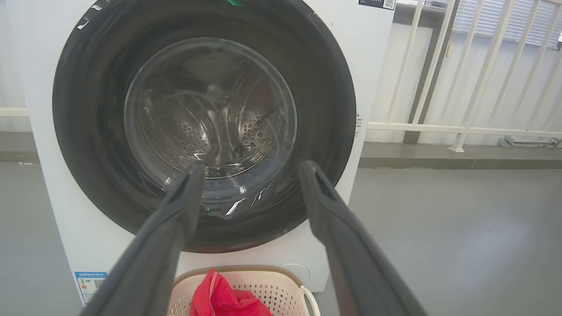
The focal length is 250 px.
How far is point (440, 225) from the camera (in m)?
1.061
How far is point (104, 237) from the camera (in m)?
0.496
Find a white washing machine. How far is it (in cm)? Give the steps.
Pixel: (201, 54)
Opposite edges: (32, 126), (366, 126)
Size in the image = 366 - 32 = 334 px
True size ~ 58.8 cm
Distance = focal length * true size / size in the image = 250 * 58.8 / 334 = 44.0 cm
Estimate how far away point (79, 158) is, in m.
0.404
